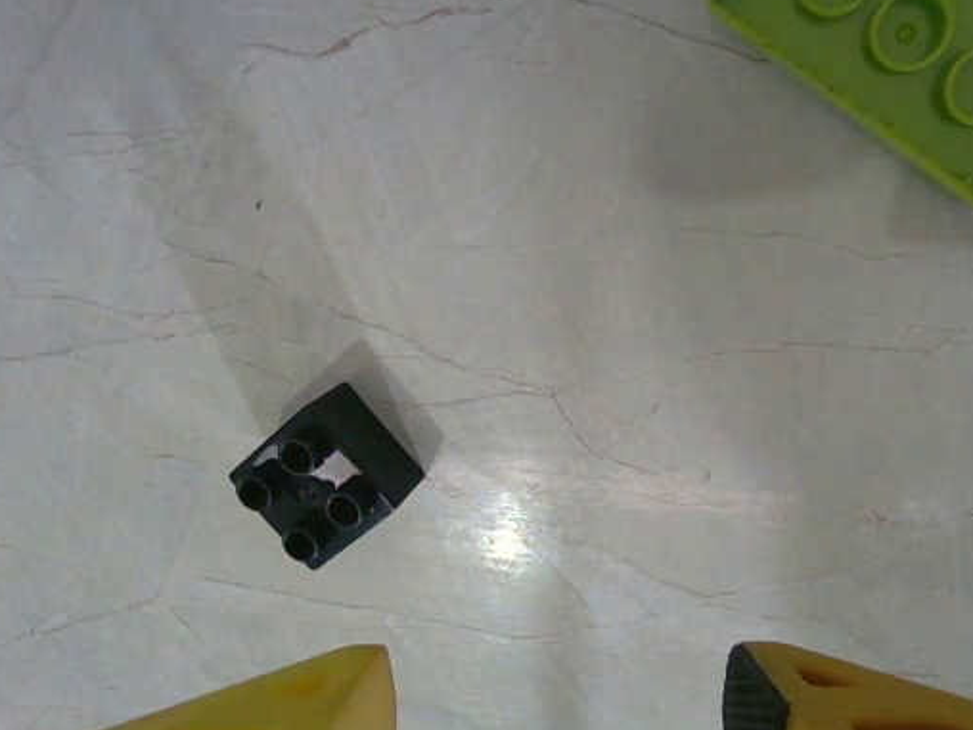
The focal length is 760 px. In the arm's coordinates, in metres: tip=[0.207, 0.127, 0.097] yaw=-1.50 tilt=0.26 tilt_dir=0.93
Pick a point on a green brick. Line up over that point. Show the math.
Green brick: at (926, 52)
Spot straight below the gripper: (633, 445)
Error right in the image ~ 0.052 m
Error up in the image ~ 0.081 m
Image right, in the arm's axes = (cos(yaw), sin(yaw)) = (cos(-1.50), sin(-1.50)) = (0.071, -0.997)
Image up, in the arm's axes = (-sin(yaw), cos(yaw)) = (0.997, 0.071)
Move = error right * image right + error up * image up = 0.052 * (0.071, -0.997) + 0.081 * (0.997, 0.071) = (0.084, -0.046) m
Goal = tip + move = (0.207, 0.127) + (0.084, -0.046) = (0.291, 0.081) m
Length of the move = sqrt(0.084**2 + (-0.046)**2) = 0.096 m
Lined up to begin with (within 0.02 m)? 0.096 >= 0.02, so no
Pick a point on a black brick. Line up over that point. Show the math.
Black brick: at (324, 478)
Spot straight below the gripper: (633, 445)
Error right in the image ~ -0.073 m
Error up in the image ~ -0.008 m
Image right, in the arm's axes = (cos(yaw), sin(yaw)) = (cos(-1.50), sin(-1.50)) = (0.071, -0.997)
Image up, in the arm's axes = (-sin(yaw), cos(yaw)) = (0.997, 0.071)
Move = error right * image right + error up * image up = -0.073 * (0.071, -0.997) + (-0.008) * (0.997, 0.071) = (-0.013, 0.072) m
Goal = tip + move = (0.207, 0.127) + (-0.013, 0.072) = (0.194, 0.199) m
Length of the move = sqrt((-0.013)**2 + 0.072**2) = 0.073 m
Lined up to begin with (within 0.02 m)? 0.073 >= 0.02, so no
